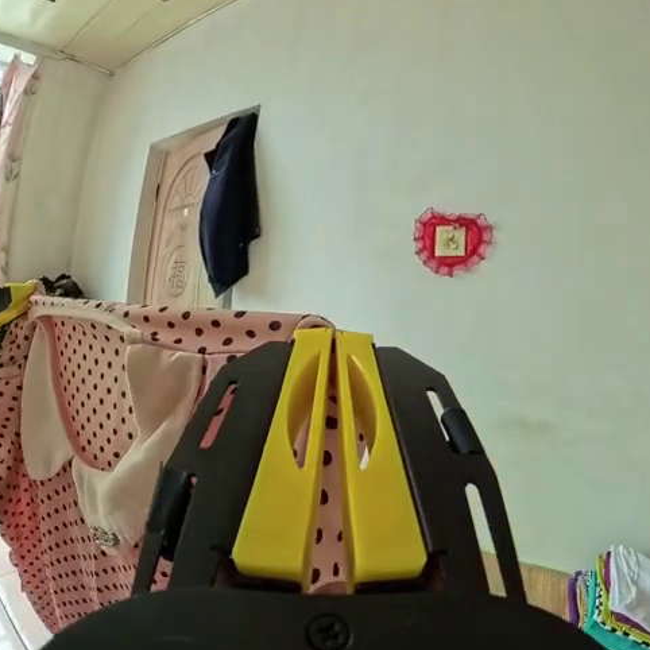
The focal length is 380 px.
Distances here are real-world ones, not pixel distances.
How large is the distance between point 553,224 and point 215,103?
1.888 meters

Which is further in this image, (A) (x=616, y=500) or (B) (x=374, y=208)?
(B) (x=374, y=208)

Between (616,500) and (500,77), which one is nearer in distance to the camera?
(616,500)

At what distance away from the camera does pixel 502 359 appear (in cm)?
114.5

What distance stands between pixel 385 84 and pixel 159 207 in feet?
5.433

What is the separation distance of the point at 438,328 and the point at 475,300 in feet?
0.518

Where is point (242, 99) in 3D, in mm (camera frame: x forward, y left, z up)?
(1824, 448, 1220)

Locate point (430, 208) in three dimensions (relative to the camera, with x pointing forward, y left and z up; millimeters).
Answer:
(1285, -375, 418)

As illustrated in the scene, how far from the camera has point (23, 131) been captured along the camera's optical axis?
2331mm

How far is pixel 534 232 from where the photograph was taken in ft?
3.598

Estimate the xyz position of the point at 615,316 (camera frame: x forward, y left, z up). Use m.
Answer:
(0.956, -0.888, 0.038)

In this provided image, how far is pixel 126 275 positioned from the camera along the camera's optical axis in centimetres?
236.9

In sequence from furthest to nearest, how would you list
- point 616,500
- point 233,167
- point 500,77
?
point 233,167 > point 500,77 > point 616,500

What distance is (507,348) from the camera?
44.76 inches

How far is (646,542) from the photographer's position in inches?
32.03

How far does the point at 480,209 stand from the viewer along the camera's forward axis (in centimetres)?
119.0

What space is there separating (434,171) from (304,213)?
0.574 m

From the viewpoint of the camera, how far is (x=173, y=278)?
2211 millimetres

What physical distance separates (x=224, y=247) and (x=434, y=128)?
103.6cm

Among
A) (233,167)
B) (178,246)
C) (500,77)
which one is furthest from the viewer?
(178,246)

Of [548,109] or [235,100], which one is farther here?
[235,100]

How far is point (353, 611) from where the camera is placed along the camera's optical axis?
45mm

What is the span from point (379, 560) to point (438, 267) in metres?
1.291
